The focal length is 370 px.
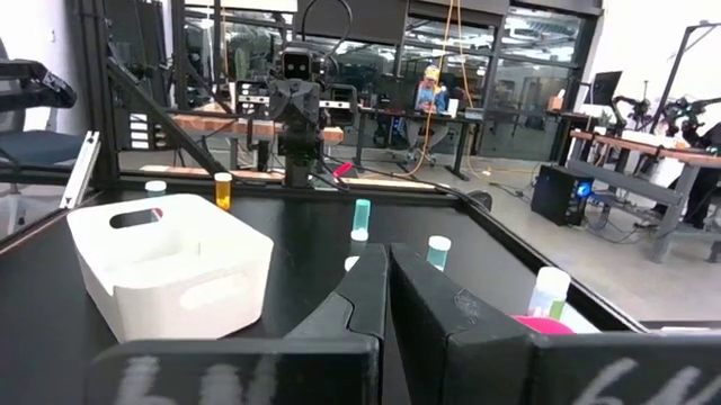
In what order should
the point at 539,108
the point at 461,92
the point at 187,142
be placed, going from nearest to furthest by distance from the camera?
the point at 187,142 < the point at 461,92 < the point at 539,108

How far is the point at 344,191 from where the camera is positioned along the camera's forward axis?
75.8 cm

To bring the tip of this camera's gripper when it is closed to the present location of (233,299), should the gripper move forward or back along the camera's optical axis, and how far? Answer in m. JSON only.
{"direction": "forward", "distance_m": 0.219}

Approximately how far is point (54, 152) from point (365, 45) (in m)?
3.34

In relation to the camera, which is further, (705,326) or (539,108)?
(539,108)

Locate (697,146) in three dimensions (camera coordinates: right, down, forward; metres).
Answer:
(2.628, -0.399, 2.800)

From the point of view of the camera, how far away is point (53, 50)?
3054mm

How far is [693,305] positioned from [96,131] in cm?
284.8

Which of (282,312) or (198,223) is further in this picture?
(198,223)

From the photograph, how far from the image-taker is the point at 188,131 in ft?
5.34

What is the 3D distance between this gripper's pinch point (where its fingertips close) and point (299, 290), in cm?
33.8

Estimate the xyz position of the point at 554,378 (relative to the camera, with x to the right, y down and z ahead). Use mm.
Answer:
(19, 17, 35)

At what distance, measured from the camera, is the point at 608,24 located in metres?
4.67

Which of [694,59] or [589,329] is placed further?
[694,59]

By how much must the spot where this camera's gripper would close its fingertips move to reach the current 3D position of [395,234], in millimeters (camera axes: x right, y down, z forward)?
(52, 42, 503)

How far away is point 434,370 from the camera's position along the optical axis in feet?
0.22

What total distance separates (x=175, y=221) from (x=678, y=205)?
3182mm

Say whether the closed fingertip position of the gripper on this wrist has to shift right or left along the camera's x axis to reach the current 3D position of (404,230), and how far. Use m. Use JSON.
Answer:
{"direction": "right", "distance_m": 0.070}

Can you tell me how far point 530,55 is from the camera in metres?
4.81

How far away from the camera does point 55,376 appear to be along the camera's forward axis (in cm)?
27.8

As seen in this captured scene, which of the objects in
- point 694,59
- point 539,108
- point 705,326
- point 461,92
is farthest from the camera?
point 539,108

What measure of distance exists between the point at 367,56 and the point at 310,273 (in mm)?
4333

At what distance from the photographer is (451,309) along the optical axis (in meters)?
0.07

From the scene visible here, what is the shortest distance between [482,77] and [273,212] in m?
4.73

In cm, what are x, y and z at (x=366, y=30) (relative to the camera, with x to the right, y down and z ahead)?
(10.2, -199.5, 434.1)

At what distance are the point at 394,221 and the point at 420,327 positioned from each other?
0.60 m

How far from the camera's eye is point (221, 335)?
1.088ft
